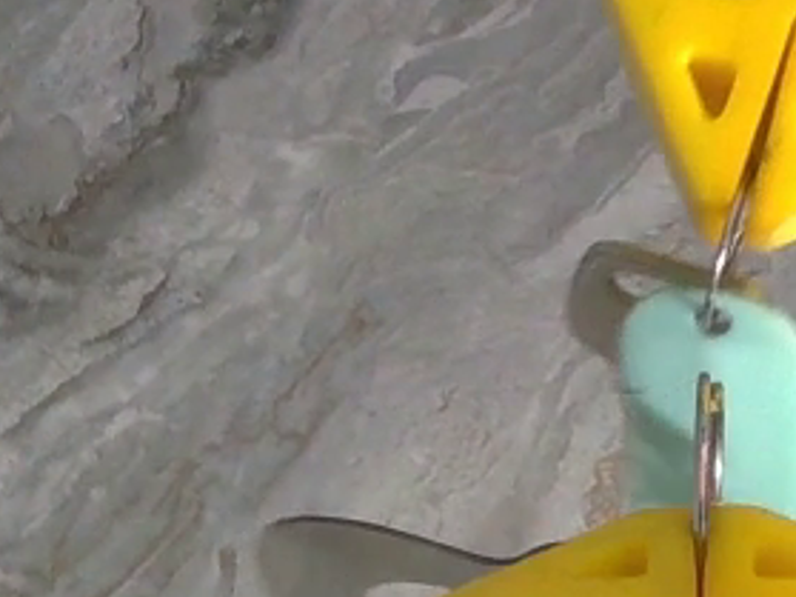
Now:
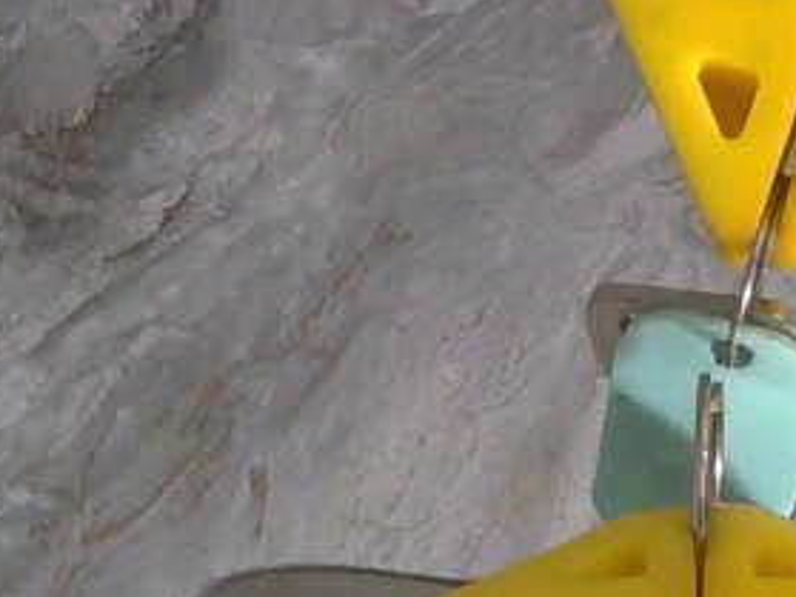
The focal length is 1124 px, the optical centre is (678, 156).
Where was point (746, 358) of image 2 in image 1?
moved
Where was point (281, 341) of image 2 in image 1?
[253, 424]
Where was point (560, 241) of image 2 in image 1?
[525, 329]
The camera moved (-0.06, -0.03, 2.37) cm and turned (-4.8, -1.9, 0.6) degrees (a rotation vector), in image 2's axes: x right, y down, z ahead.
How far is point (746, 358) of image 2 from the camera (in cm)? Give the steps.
In image 1: it moved, so can't triangulate
Estimated depth: about 10.0 cm
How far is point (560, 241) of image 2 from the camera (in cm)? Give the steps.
In image 1: (525, 329)
Lens distortion: small
Without the rotation = (525, 329) rotated by (4.8, 1.9, -0.6) degrees = (565, 234)
Shift in y = 234 - 241 = -7 px, too small to triangulate
Estimated depth: about 40.9 cm
